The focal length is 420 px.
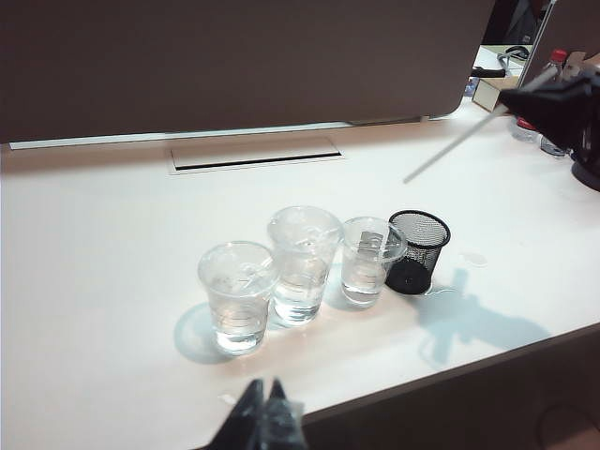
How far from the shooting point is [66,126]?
871 mm

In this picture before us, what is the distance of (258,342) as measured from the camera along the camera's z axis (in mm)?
546

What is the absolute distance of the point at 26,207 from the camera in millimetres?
730

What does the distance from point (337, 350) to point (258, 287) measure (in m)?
0.162

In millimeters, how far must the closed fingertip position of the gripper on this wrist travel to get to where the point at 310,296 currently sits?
460

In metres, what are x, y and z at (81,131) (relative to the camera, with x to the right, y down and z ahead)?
(-0.471, -0.196, 0.888)

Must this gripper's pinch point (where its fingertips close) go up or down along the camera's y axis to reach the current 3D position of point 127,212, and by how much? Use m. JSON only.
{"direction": "up", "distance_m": 0.062}

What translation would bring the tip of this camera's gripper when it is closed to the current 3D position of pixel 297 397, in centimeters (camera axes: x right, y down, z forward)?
(-0.3, 16.5, 41.0)

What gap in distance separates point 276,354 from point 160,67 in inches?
24.74

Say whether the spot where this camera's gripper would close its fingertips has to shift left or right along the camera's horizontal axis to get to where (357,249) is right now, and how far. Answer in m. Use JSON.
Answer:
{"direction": "right", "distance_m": 0.077}

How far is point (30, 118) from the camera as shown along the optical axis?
837 millimetres

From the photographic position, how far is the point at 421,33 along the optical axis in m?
1.008

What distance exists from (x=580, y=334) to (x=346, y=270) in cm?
37.3

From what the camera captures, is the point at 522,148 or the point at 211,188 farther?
the point at 522,148

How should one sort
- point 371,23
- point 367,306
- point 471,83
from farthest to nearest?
point 471,83
point 371,23
point 367,306

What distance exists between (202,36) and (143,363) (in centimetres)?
63.3

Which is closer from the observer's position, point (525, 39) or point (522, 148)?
point (522, 148)

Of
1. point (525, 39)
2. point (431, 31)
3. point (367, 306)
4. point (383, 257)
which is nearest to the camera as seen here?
point (383, 257)

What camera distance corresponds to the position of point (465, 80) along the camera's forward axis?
3.770 feet

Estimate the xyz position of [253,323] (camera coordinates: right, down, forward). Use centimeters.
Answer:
(-6.5, 11.7, 51.0)

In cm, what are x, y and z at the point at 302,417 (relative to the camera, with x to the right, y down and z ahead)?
(-0.7, 22.0, 49.0)

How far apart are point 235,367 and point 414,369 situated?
0.750 feet

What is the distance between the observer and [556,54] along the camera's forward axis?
3.427 feet

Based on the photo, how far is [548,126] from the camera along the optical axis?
1.427 ft

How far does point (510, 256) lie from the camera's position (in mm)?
757

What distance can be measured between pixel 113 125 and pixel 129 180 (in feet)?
0.524

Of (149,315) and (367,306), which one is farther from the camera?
(367,306)
